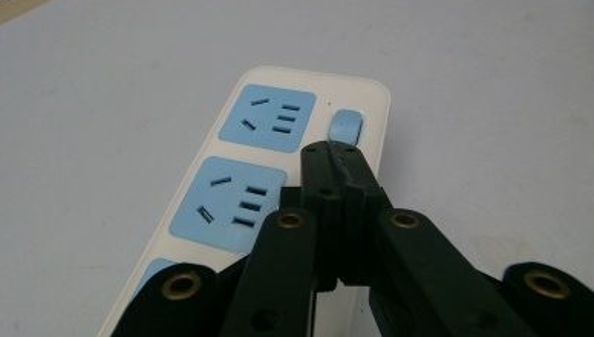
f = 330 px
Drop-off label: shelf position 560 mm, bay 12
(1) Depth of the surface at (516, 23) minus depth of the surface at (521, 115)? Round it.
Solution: 4 centimeters
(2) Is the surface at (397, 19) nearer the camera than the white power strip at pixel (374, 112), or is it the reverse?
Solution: The white power strip at pixel (374, 112)
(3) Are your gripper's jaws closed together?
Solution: Yes, they are.
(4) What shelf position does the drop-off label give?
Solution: 560 mm
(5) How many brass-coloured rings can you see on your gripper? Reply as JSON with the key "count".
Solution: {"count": 4}
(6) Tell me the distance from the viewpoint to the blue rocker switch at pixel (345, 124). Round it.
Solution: 13 centimeters
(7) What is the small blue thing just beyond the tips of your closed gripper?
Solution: A rocker switch
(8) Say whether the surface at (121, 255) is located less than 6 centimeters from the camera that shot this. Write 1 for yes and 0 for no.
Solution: 0
